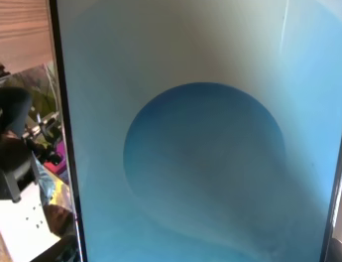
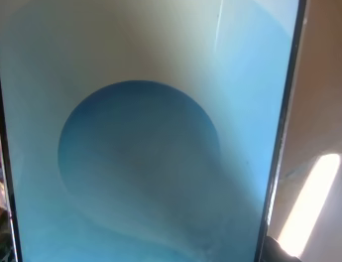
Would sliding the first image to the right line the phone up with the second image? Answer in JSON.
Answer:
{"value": "no"}
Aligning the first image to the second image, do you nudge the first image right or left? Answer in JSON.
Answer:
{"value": "left"}
